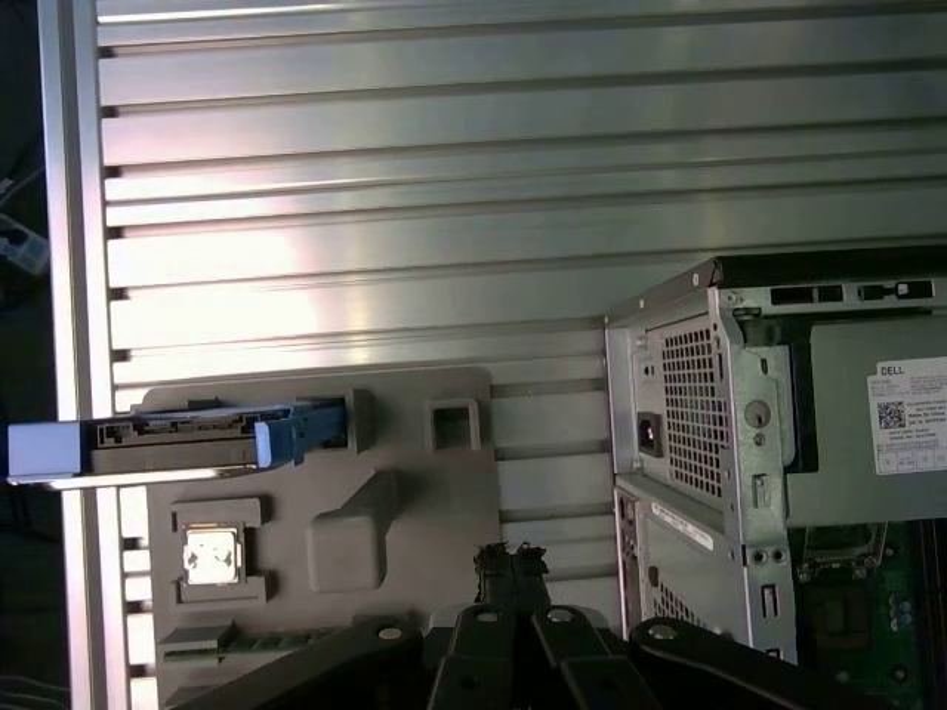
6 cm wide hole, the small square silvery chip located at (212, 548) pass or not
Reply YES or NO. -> YES.
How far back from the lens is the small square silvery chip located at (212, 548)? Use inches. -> 13.7 in.
